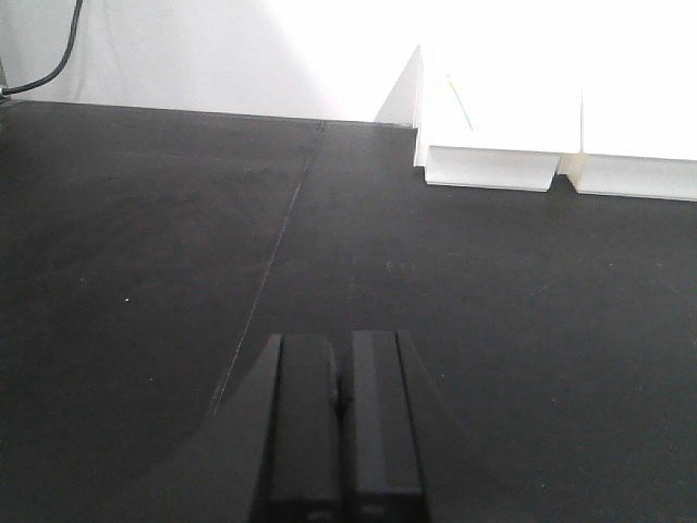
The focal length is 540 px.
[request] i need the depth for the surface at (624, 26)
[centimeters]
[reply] approximately 68.4 centimeters
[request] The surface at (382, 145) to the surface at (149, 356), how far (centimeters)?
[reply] approximately 42.7 centimeters
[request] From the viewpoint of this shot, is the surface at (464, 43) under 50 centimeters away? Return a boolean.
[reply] false
